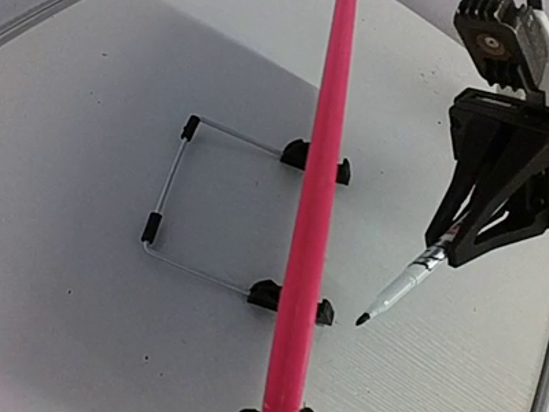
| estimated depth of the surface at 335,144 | 8.9 cm |
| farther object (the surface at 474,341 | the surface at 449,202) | The surface at 474,341 |
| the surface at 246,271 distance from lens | 40.8 cm |
